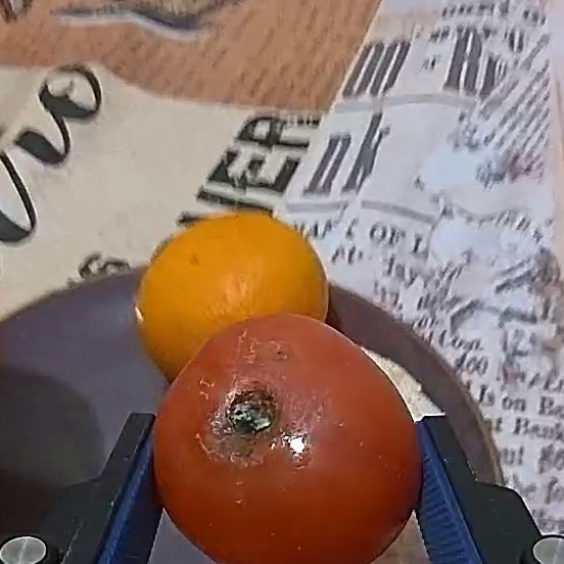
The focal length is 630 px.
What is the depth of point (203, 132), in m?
0.33
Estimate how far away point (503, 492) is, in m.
0.09
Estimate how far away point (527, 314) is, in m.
0.22
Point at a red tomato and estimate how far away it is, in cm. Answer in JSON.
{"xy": [287, 458], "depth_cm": 9.3}
